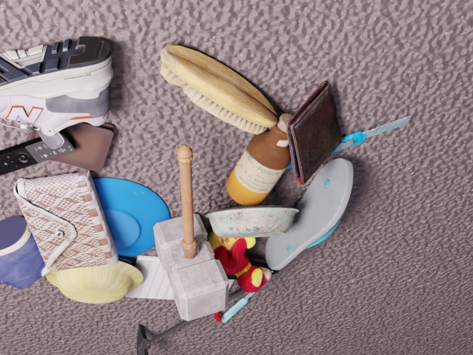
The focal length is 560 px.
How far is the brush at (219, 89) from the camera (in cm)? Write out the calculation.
Edges: (160, 51), (275, 125)
Physical span across the view ≈ 18.2 cm
Span in the image = sqrt((275 - 160)^2 + (125 - 51)^2) = 137 px
Depth = focal length * physical span / span in the image = 560 * 18.2 / 137 = 74.4 cm
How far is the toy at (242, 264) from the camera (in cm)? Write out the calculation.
Edges: (210, 233), (269, 279)
Physical span across the view ≈ 13.5 cm
Span in the image = sqrt((269 - 210)^2 + (279 - 233)^2) = 75 px
Depth = focal length * physical span / span in the image = 560 * 13.5 / 75 = 100.8 cm
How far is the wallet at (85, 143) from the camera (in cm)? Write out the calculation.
Edges: (64, 130), (111, 143)
Physical span across the view ≈ 7.1 cm
Span in the image = sqrt((111 - 64)^2 + (143 - 130)^2) = 49 px
Depth = focal length * physical span / span in the image = 560 * 7.1 / 49 = 81.1 cm
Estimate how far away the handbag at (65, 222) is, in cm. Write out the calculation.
Edges: (49, 175), (80, 267)
Physical span across the view ≈ 15.6 cm
Span in the image = sqrt((80 - 49)^2 + (267 - 175)^2) = 97 px
Depth = focal length * physical span / span in the image = 560 * 15.6 / 97 = 90.1 cm
